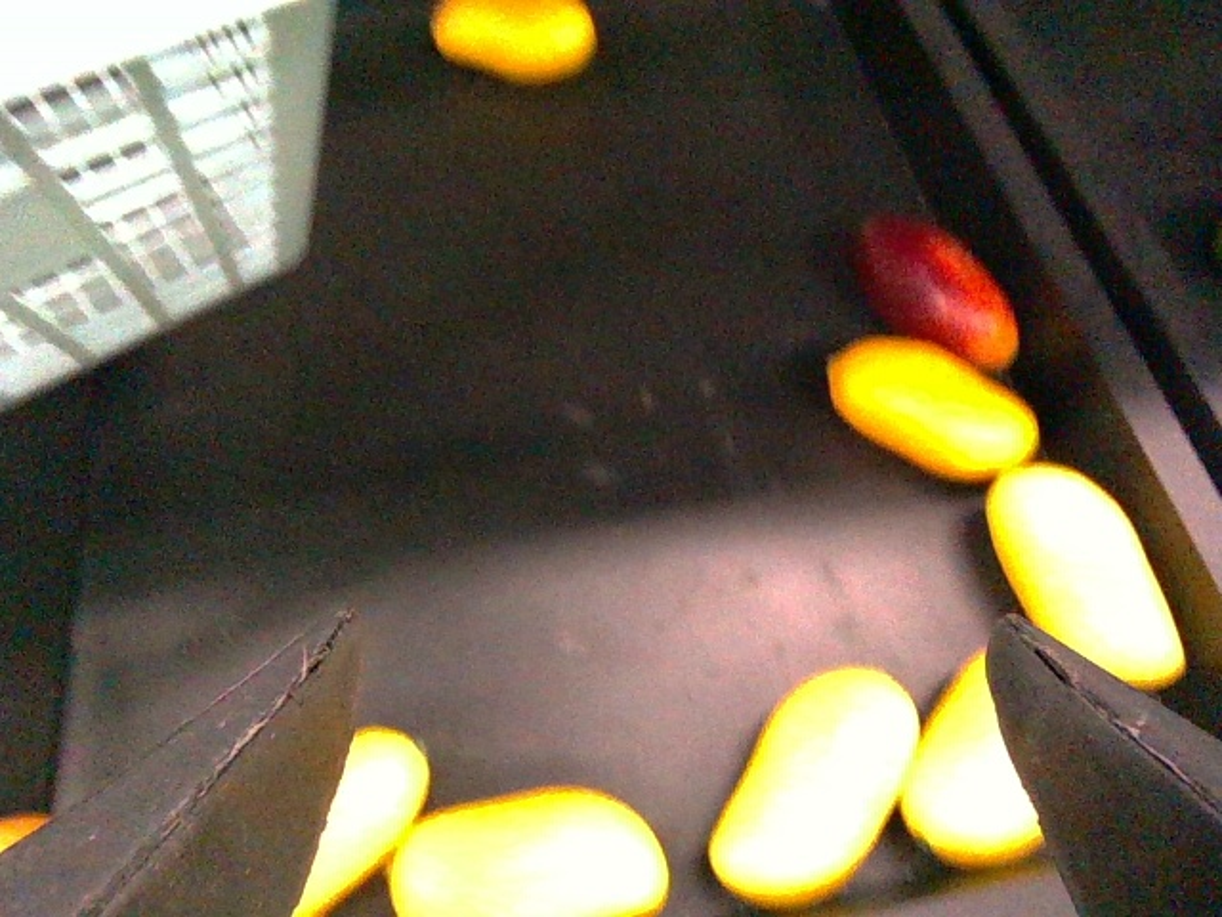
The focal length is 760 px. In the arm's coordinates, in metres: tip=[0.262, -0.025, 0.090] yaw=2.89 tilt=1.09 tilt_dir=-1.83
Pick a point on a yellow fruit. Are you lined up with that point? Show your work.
Yellow fruit: at (816, 793)
Going straight down, the gripper lands at: (618, 851)
Gap right in the picture ≈ 0.090 m
Gap up in the picture ≈ 0.024 m
Picture right, in the arm's axes = (cos(yaw), sin(yaw)) = (cos(2.89), sin(2.89)) = (-0.969, 0.249)
Picture up, in the arm's axes = (-sin(yaw), cos(yaw)) = (-0.249, -0.969)
Move = gap right × picture right + gap up × picture up = 0.090 × (-0.969, 0.249) + 0.024 × (-0.249, -0.969) = (-0.093, -0.001) m
Target = tip + move = (0.262, -0.025) + (-0.093, -0.001) = (0.169, -0.026) m
Distance to move = √((-0.093)² + (-0.001)²) = 0.093 m
Lined up (within 0.02 m)? 0.093 ≥ 0.02, so no
